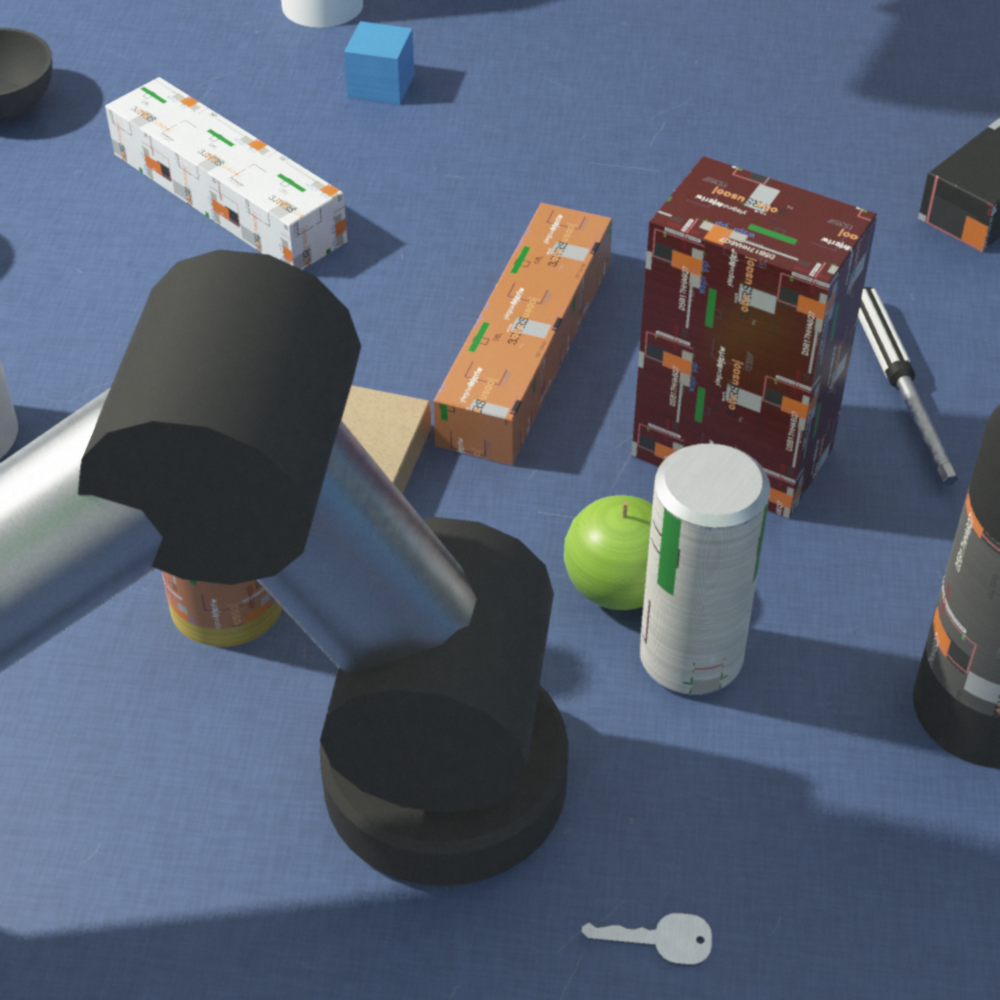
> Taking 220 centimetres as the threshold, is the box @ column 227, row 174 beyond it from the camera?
No.
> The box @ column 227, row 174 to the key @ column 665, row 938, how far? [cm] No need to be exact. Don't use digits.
Fifty-seven centimetres.
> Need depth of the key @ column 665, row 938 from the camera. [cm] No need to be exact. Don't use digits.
Eighty-two centimetres.
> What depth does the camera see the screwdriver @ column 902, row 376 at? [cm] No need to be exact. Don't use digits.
One hundred six centimetres.
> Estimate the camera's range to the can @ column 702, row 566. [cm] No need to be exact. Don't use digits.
Eighty-four centimetres.
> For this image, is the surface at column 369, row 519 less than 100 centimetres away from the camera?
Yes.
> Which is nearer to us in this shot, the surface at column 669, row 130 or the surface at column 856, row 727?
The surface at column 856, row 727.
